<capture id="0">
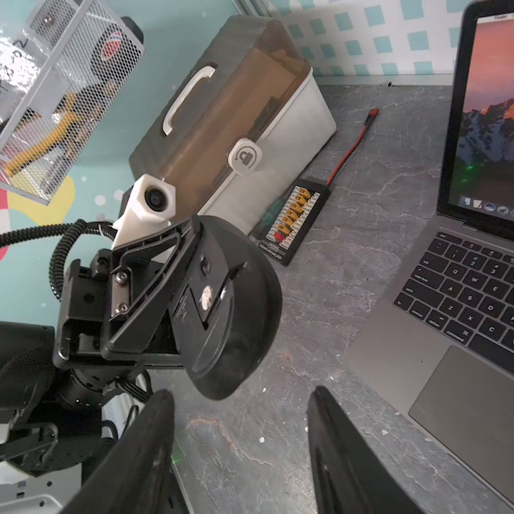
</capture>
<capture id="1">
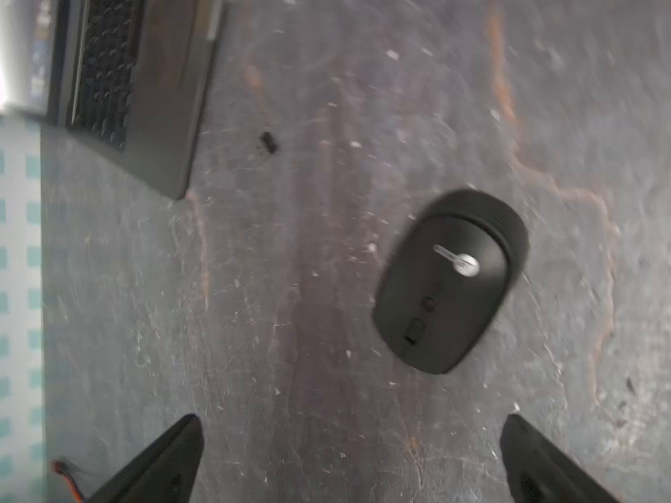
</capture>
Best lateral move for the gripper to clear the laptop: right.
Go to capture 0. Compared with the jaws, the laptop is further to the right in the image.
